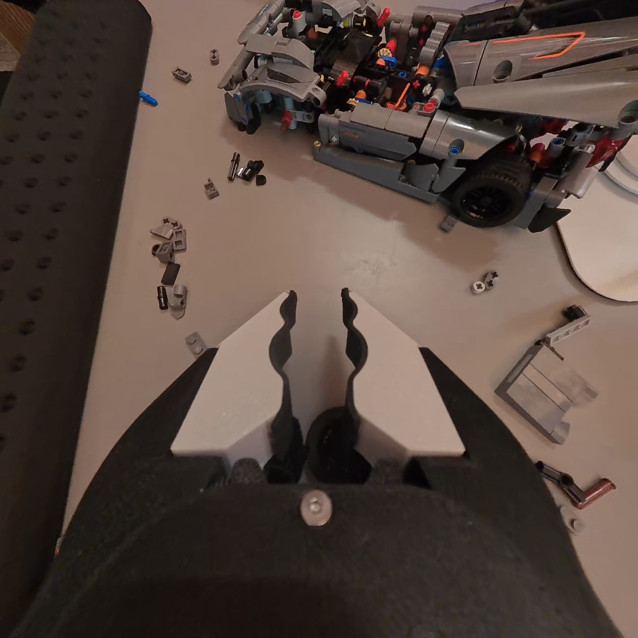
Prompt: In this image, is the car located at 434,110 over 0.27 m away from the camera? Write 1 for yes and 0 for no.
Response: 0

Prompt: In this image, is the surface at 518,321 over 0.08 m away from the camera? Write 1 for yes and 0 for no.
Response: 1

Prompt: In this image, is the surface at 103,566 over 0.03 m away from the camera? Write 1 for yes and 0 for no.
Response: 1

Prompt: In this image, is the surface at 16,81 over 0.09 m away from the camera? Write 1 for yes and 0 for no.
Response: 1

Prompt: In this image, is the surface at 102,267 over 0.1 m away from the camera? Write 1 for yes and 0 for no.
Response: 1

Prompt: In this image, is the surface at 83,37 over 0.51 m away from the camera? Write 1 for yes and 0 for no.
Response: 0

